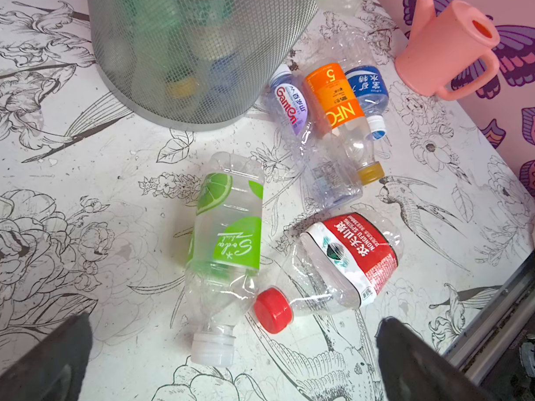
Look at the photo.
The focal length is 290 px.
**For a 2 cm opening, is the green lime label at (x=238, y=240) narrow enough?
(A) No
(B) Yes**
A

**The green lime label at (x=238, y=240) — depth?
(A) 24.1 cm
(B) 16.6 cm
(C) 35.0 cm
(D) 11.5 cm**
A

